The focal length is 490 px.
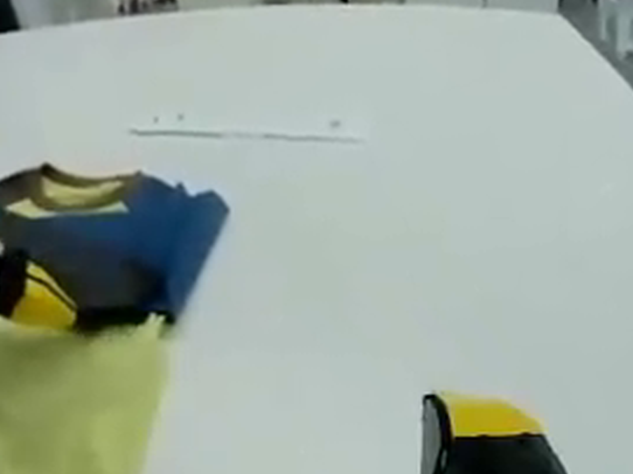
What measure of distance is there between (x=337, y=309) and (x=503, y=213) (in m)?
0.190

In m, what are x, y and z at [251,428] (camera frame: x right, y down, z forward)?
(-0.033, 0.116, 0.285)

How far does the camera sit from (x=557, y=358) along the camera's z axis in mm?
314

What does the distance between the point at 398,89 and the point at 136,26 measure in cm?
68.3

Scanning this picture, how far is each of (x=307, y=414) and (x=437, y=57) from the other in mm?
622

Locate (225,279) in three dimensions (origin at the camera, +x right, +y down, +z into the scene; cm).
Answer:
(-7.1, 3.3, 38.7)

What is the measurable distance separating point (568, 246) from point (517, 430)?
347 mm

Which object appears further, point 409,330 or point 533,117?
point 533,117

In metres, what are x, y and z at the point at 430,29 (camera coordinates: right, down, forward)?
(0.237, -0.372, 0.863)

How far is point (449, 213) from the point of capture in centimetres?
44.2

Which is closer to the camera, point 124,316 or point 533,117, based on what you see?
point 124,316

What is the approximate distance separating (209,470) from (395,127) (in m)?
0.428

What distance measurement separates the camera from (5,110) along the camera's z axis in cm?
68.1

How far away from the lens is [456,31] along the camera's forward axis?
2.788 feet

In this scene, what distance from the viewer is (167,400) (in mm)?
298

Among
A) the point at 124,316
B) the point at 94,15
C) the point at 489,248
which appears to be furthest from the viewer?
the point at 94,15

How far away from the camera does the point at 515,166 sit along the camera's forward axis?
0.494m

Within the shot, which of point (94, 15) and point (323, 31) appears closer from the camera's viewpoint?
point (323, 31)

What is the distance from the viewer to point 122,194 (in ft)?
1.539

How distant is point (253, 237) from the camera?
426mm

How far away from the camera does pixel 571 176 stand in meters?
0.477

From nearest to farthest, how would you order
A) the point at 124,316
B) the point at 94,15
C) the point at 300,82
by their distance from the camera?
the point at 124,316 < the point at 300,82 < the point at 94,15
